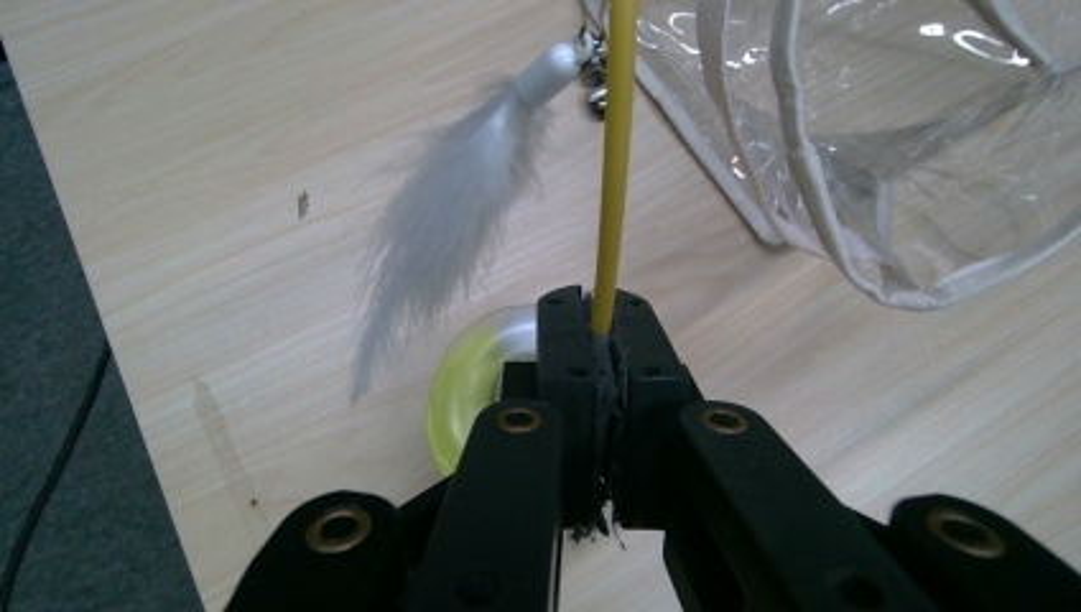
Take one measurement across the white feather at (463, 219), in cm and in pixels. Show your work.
Actual size ~ 5.8 cm
Opposite edges: (406, 184), (495, 239)
Size in the image = sqrt((495 - 406)**2 + (239 - 184)**2) = 105 px
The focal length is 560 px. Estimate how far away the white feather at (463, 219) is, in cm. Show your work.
Depth = focal length * actual size / size in the image = 560 * 5.8 / 105 = 30.9 cm
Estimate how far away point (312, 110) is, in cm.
31.4
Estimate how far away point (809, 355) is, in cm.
29.7
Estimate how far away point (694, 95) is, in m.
0.33
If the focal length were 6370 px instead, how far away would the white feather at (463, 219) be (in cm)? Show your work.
Depth = focal length * actual size / size in the image = 6370 * 5.8 / 105 = 351.9 cm
